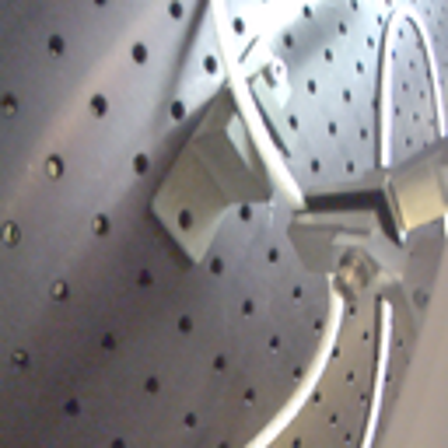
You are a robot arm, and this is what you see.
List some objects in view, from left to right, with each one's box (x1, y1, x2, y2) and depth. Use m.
1. gray metal bracket: [150, 42, 290, 262]; 0.149 m
2. white cable: [210, 0, 304, 210]; 0.134 m
3. white cable: [378, 7, 448, 168]; 0.256 m

